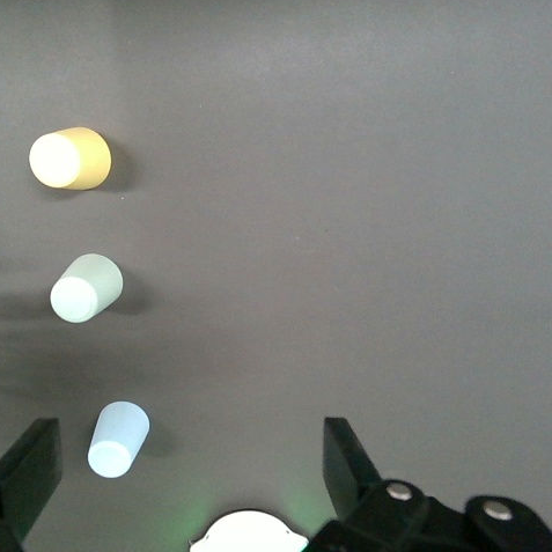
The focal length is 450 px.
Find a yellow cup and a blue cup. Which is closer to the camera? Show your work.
Yellow cup: pixel (71, 159), depth ≈ 47.8 cm
Blue cup: pixel (119, 440), depth ≈ 58.2 cm
Compare the depths: 47.8 < 58.2
Closer: yellow cup
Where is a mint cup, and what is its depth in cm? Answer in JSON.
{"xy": [86, 288], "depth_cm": 51.5}
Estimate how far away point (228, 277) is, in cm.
59.6
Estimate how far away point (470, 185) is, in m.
0.56
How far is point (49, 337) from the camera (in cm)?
62.8
